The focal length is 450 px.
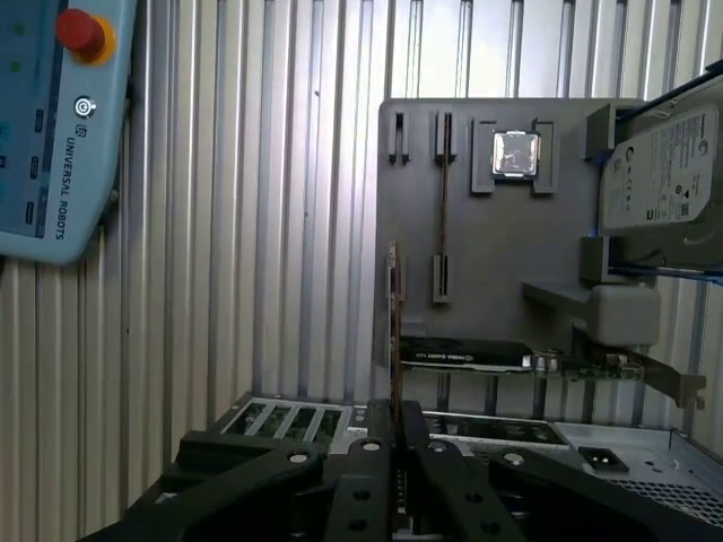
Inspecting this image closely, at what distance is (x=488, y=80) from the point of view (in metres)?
0.348

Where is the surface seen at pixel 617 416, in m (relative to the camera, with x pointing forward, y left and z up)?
(0.360, -0.208, -0.114)

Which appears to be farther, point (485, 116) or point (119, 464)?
point (119, 464)

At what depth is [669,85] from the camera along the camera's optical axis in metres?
0.340

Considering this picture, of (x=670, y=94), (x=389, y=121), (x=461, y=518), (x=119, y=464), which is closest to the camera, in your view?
(x=461, y=518)

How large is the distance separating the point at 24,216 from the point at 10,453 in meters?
0.222

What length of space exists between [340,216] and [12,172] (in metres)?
0.261

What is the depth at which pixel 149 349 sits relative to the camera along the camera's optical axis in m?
0.382

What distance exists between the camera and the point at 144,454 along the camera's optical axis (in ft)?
1.278

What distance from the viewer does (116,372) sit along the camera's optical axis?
386 mm

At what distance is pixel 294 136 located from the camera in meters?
0.362

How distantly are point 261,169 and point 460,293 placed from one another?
0.189 metres

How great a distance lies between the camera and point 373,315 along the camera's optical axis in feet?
1.202

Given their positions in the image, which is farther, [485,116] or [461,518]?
[485,116]

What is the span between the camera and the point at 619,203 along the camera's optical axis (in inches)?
12.12

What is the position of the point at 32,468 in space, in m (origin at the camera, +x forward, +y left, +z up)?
(0.401, 0.300, -0.175)

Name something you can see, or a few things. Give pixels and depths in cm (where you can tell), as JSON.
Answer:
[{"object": "ram", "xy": [394, 328]}, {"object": "tray", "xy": [497, 250], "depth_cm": 35.1}, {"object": "silver hard drive", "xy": [667, 169], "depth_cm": 25.8}, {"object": "teach pendant", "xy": [45, 136], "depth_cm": 34.5}]

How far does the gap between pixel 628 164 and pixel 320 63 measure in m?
0.241
